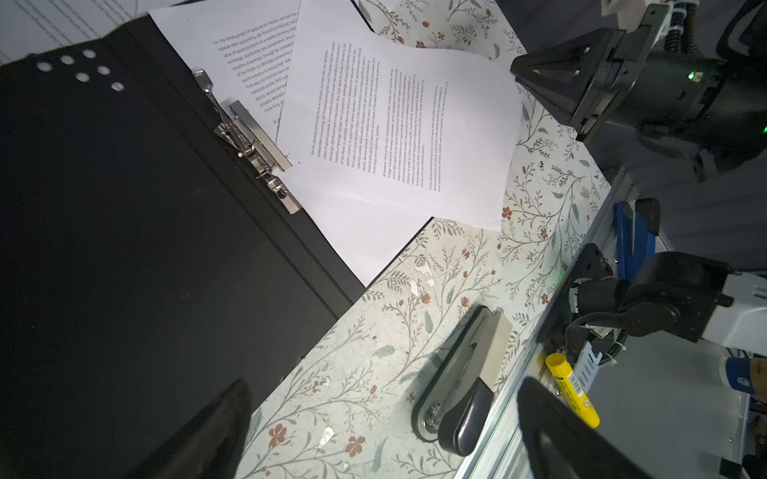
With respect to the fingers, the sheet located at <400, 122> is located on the right.
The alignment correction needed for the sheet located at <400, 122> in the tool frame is 2.6cm right and 6.0cm up.
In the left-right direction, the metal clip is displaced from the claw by 13.3cm left.
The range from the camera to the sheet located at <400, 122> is 33.7cm.
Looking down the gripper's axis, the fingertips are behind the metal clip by 21.0cm.
